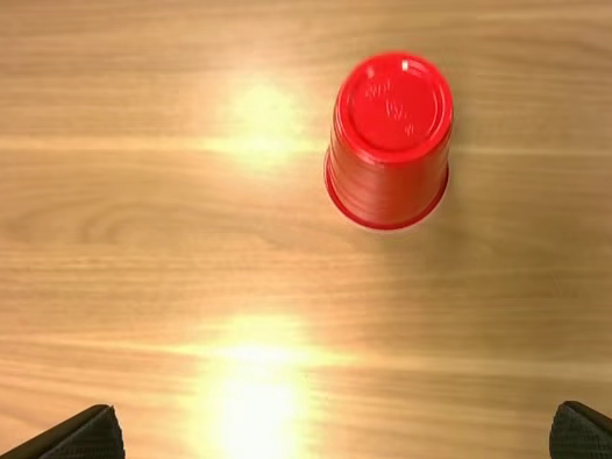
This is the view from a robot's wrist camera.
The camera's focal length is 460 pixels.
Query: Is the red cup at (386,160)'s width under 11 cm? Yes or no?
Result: Yes.
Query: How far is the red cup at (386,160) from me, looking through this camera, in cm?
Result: 23.8 cm.
